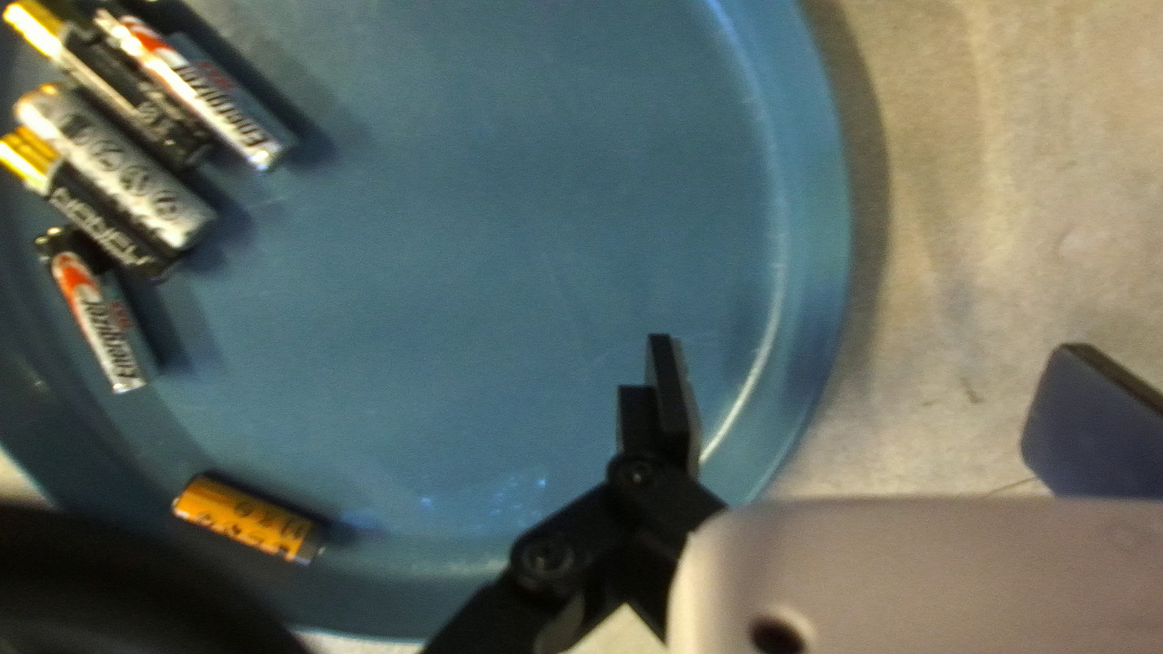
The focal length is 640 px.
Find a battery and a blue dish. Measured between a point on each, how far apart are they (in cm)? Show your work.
Battery: pixel (240, 516), depth ≈ 21.4 cm
Blue dish: pixel (559, 191), depth ≈ 17.6 cm
Gap across the image ≈ 14.8 cm
Depth gap = 21.4 - 17.6 = 3.8 cm
Total distance = sqrt(gap across the image^2 + depth gap^2) = sqrt(14.8^2 + 3.8^2) = 15.3 cm
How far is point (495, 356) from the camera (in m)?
0.199
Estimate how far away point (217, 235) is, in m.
0.185
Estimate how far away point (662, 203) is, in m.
0.176
